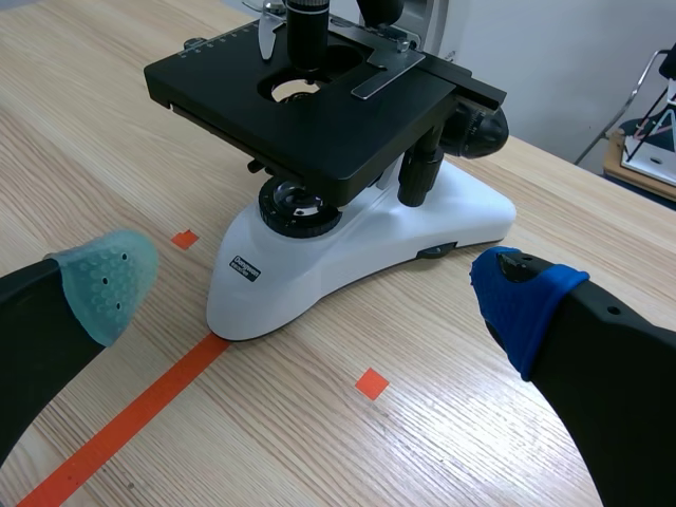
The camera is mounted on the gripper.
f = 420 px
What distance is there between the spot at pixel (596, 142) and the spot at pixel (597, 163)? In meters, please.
0.060
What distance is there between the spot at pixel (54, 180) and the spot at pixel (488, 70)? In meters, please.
1.260
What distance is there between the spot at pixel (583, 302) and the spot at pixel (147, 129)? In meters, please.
0.513
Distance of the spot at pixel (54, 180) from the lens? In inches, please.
16.5
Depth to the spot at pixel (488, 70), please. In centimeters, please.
129.7
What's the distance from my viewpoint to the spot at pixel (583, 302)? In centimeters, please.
8.0
